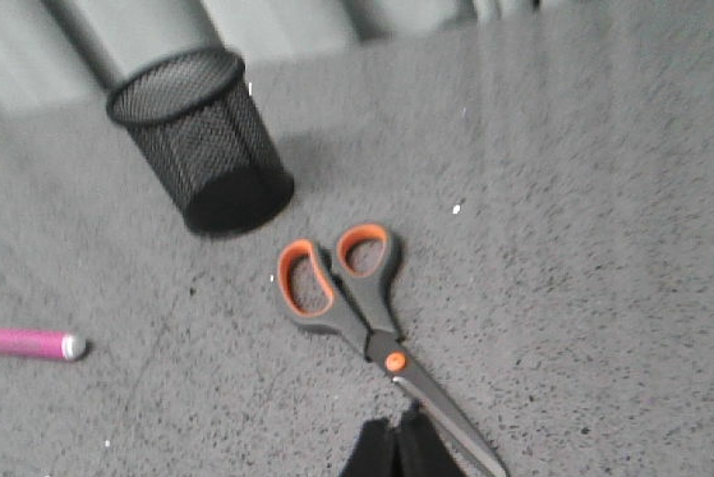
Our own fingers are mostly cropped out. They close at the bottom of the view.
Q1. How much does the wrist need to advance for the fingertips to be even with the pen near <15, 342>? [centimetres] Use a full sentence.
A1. The approach-axis offset between the TCP and the pen near <15, 342> is 25.4 cm.

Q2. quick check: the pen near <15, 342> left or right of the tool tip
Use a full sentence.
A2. The side of the gripper that the pen near <15, 342> is on is the left.

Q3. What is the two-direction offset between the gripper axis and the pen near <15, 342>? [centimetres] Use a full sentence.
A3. Aligning the claw with the pen near <15, 342> in gripper coordinates takes 23.0 cm left and 9.2 cm down.

